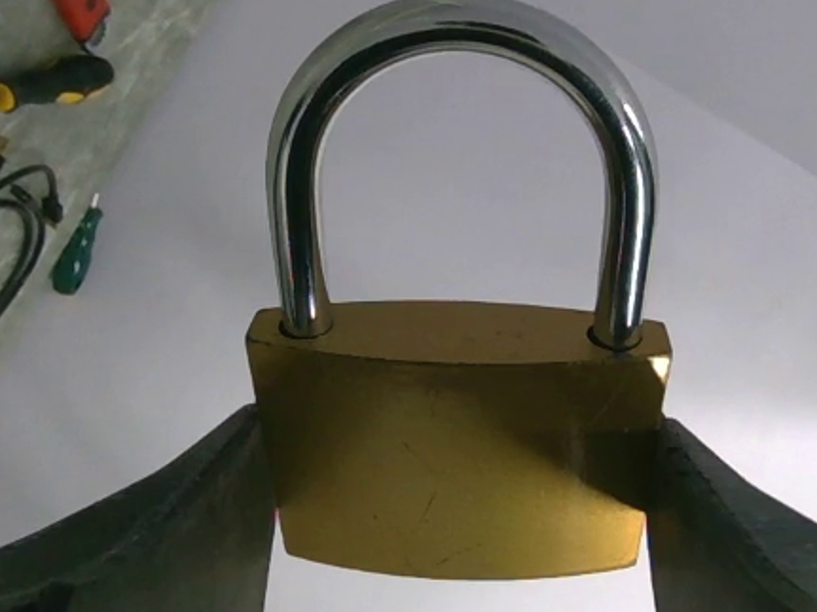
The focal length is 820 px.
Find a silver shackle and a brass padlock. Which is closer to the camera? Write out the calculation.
Silver shackle: pixel (433, 23), depth ~ 10.3 cm
Brass padlock: pixel (459, 414), depth ~ 12.7 cm
Comparison: 10.3 < 12.7
Answer: silver shackle
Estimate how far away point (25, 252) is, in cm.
64.7
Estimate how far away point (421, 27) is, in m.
0.103
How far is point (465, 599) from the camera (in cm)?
80.4
